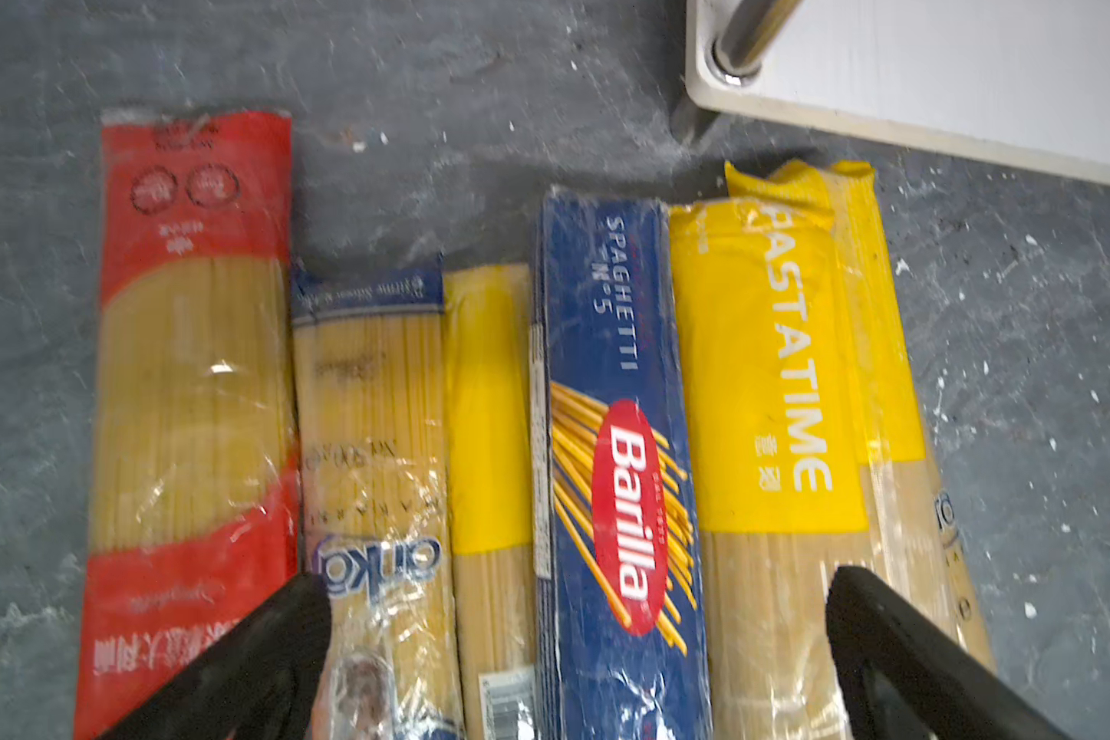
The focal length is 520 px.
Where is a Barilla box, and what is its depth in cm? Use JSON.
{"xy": [620, 619], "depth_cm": 19.9}
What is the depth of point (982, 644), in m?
0.265
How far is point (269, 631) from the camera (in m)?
0.079
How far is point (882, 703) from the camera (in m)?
0.082
